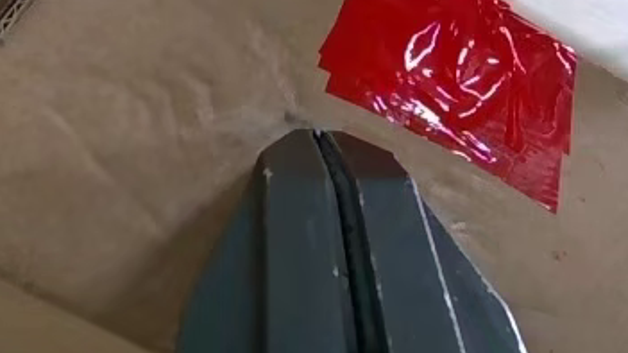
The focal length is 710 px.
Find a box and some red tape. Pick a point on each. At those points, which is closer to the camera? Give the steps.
Box: at (33, 214), depth ≈ 8.9 cm
Red tape: at (423, 51), depth ≈ 12.7 cm
Comparison: 8.9 < 12.7
Closer: box
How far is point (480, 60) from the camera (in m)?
0.130
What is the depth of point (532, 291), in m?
0.107
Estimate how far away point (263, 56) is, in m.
0.114
